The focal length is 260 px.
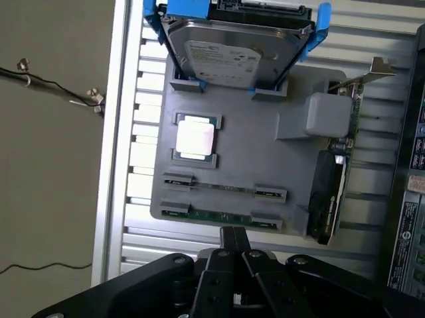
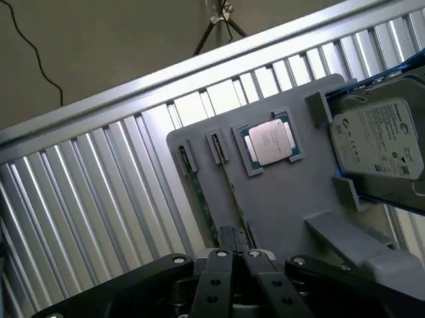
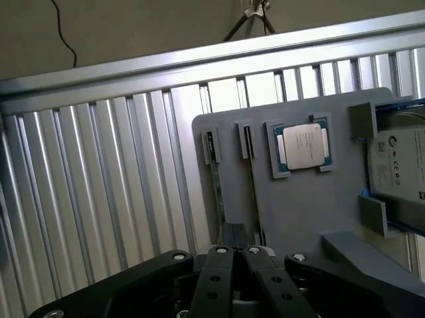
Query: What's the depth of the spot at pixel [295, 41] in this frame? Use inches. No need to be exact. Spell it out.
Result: Eleven inches
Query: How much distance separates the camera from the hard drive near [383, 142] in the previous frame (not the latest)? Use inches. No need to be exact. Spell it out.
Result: Eight inches
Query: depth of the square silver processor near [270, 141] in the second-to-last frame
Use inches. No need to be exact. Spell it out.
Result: Eleven inches
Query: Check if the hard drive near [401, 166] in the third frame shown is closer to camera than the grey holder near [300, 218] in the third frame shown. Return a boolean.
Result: True
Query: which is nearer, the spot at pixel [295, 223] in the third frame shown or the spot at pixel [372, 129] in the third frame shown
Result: The spot at pixel [372, 129] in the third frame shown
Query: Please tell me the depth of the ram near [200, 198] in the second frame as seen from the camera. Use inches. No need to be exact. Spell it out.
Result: Eleven inches
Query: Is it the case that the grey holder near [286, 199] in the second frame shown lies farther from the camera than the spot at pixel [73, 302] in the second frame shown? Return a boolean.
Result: True
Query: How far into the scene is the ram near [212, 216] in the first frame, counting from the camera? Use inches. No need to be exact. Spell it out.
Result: Twelve inches
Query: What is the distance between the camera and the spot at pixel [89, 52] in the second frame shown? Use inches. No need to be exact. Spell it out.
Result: Forty-two inches
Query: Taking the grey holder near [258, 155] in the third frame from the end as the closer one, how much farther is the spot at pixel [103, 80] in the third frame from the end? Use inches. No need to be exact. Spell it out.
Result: Thirty-two inches
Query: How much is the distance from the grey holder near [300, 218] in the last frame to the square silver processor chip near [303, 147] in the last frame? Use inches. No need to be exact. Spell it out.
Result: Three inches
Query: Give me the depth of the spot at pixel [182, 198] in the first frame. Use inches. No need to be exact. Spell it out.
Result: Thirteen inches
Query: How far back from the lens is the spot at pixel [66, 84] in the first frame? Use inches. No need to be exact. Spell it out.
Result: Forty-five inches
